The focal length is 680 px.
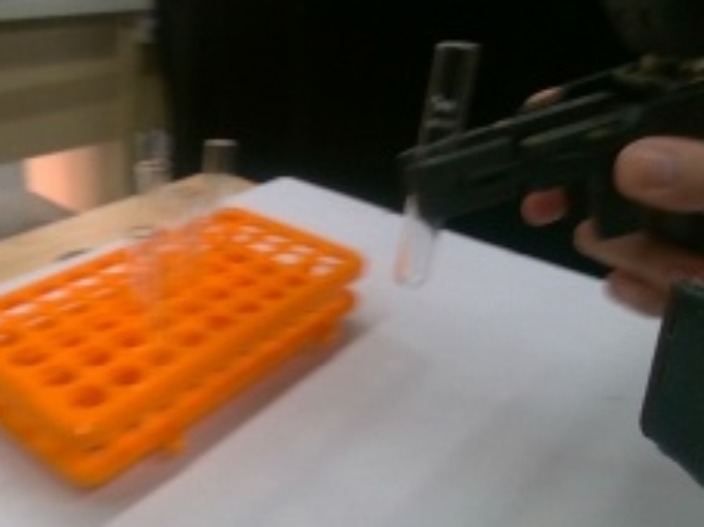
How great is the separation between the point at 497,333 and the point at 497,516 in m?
0.17

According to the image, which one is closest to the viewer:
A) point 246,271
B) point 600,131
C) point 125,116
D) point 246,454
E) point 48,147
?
point 600,131

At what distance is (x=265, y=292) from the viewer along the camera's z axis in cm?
39.9

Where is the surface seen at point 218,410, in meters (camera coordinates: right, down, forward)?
(-0.075, 0.082, 0.368)

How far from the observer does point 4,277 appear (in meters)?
0.49

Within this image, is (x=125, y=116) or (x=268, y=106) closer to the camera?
(x=268, y=106)

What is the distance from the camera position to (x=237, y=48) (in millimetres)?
1500

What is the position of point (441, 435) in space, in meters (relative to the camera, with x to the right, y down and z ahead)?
(0.048, 0.094, 0.377)

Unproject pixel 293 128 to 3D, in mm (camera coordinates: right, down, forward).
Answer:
(-135, -298, 1499)

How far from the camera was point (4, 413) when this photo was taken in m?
0.31

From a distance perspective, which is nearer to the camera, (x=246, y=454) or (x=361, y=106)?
(x=246, y=454)

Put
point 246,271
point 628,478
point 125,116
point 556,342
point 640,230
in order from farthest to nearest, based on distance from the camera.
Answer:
point 125,116
point 556,342
point 246,271
point 628,478
point 640,230

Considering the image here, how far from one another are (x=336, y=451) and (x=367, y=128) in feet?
3.60

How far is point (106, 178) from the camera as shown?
1.96 m

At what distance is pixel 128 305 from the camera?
0.36 m

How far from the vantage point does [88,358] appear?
318 millimetres

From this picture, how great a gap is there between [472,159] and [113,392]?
18.4cm

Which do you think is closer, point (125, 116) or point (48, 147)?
point (48, 147)

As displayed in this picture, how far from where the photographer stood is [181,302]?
1.219 feet

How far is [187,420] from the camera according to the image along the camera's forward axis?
33.4cm

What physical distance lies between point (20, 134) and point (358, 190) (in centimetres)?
89.1

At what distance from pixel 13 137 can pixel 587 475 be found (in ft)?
5.37

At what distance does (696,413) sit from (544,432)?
31.6 centimetres
